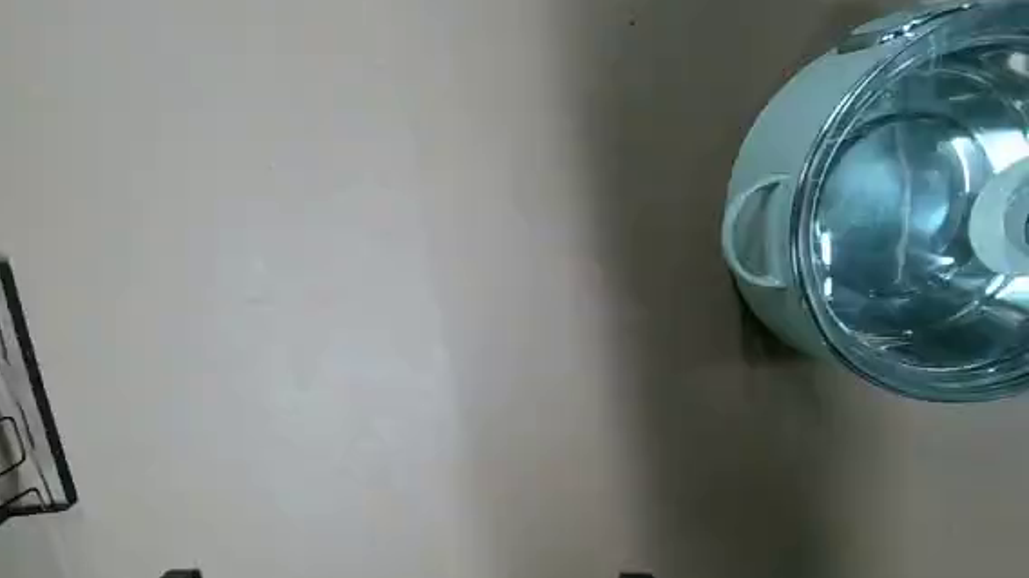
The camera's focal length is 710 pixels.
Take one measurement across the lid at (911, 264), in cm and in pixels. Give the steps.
Physical size: about 22.5 cm
Edges: (911, 38), (911, 394)
Size in pixels = 394 - 38 = 356 px
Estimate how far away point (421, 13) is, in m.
0.529
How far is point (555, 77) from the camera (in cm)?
53.7
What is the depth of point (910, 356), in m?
0.499
